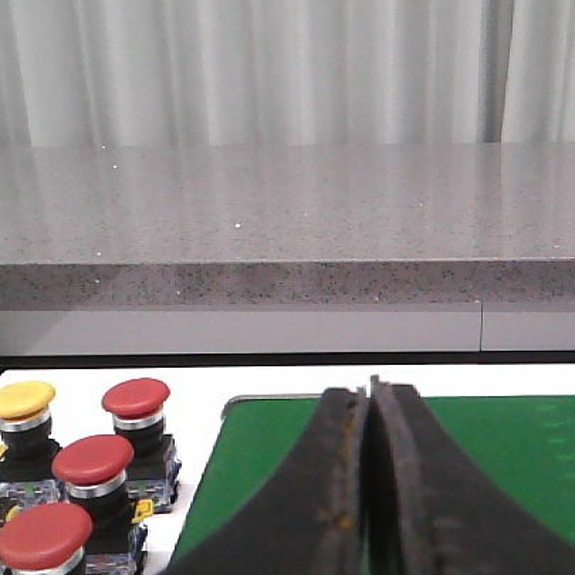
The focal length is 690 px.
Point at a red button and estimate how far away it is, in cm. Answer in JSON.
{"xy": [94, 459], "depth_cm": 34.8}
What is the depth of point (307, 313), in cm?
59.3
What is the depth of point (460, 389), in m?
0.56
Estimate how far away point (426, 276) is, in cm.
57.4
